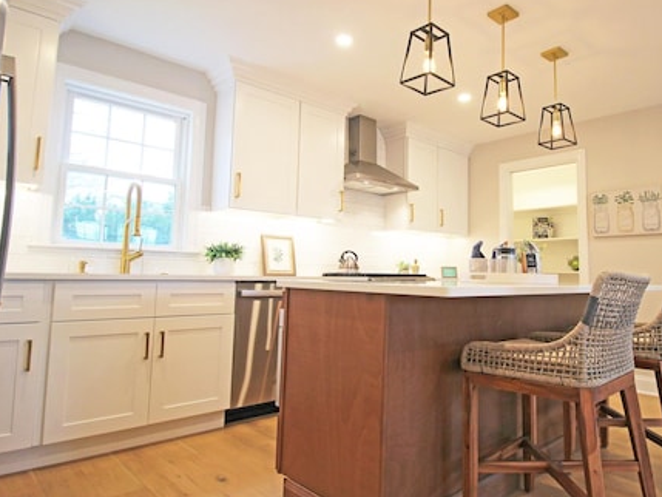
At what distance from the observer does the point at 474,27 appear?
9.03 feet

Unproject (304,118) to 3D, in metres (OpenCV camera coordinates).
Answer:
(-0.20, -1.10, 3.92)

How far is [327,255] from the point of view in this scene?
4.41 m

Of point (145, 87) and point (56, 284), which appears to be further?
point (145, 87)

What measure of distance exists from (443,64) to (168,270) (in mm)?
2487

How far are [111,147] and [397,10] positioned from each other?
85.3 inches

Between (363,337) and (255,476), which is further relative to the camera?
(255,476)

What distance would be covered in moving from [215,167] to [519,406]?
275 centimetres

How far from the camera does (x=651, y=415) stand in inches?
117

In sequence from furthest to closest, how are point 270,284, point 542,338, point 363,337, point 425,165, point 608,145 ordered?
point 425,165
point 608,145
point 270,284
point 542,338
point 363,337

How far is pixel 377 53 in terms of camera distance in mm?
3218

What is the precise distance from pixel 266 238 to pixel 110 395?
170 centimetres

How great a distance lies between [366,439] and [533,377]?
23.6 inches

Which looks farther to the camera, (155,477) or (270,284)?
(270,284)

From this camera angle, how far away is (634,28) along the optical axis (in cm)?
262

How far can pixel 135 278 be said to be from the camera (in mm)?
2737

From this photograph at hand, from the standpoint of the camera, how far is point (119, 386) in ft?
8.80

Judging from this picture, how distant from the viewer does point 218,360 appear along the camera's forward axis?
3.01 m

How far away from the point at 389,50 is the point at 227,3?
1.09m

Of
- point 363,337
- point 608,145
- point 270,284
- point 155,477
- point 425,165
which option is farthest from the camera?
point 425,165

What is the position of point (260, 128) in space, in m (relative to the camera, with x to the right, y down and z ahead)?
(-0.53, -0.93, 3.66)

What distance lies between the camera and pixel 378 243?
16.1ft

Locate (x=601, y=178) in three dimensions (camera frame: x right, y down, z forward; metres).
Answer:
(2.59, -0.67, 4.09)
